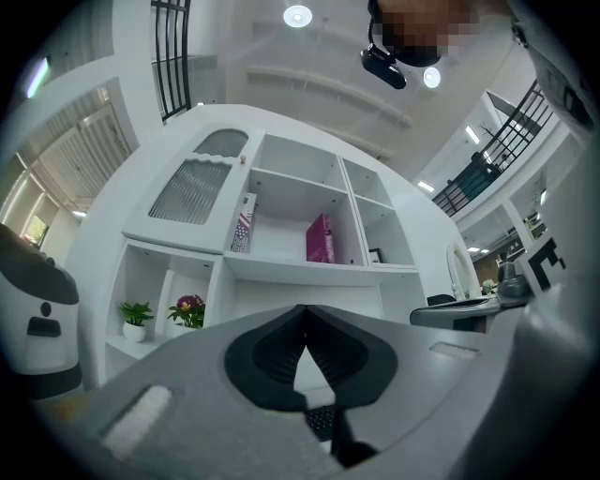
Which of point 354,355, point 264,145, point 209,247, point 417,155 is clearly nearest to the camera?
point 354,355

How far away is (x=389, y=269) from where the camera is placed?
1.418ft

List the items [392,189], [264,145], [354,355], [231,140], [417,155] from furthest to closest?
[417,155] → [392,189] → [264,145] → [231,140] → [354,355]

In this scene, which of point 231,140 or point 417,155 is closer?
point 231,140

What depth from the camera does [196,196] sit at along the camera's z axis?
0.325 meters

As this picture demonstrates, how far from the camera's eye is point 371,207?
613mm

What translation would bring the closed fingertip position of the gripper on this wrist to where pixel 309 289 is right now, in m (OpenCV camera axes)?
(0.027, 0.162, 0.462)

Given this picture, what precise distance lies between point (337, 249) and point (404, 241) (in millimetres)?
309

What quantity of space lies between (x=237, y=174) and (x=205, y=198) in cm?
12.5

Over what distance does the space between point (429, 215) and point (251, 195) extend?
1.817 meters

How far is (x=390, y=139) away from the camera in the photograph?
355.8 cm

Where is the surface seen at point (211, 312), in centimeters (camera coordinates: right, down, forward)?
(-17.3, 14.4, 22.8)

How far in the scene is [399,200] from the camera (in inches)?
46.49

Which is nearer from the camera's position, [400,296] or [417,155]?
[400,296]

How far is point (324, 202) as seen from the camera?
0.588 m

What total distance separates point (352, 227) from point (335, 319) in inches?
18.01

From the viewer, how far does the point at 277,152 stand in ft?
2.221

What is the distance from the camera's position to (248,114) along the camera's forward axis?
1.369 meters

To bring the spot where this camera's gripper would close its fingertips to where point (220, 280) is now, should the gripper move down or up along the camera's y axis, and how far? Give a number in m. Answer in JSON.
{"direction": "down", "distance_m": 0.041}

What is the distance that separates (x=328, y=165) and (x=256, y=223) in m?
0.511

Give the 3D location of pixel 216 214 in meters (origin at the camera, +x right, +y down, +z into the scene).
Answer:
(-0.209, -0.058, 0.316)

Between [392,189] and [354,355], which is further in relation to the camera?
[392,189]

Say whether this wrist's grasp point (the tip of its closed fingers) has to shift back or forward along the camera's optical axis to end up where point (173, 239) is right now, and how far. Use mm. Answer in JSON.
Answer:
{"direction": "forward", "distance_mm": 146}

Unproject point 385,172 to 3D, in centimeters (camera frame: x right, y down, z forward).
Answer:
(96.2, -74.2, 139.8)

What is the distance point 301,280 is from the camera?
497mm

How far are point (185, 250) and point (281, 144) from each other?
0.648m

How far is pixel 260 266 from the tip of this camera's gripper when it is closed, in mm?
268
